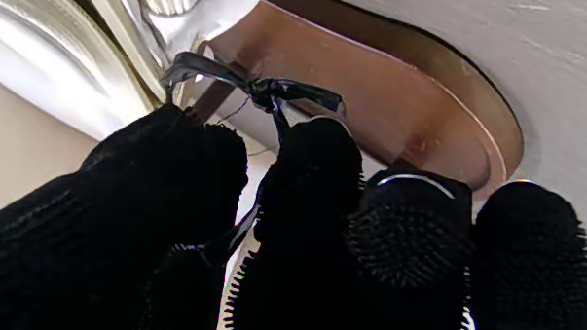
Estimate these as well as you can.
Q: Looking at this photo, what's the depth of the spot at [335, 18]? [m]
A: 0.231 meters
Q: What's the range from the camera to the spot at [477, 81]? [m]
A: 0.217 meters
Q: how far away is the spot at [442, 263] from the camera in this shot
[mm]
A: 97 millimeters
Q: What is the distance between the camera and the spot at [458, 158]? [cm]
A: 25.9 centimeters
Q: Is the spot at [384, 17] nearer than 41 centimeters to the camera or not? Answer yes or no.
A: Yes
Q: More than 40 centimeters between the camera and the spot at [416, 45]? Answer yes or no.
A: No
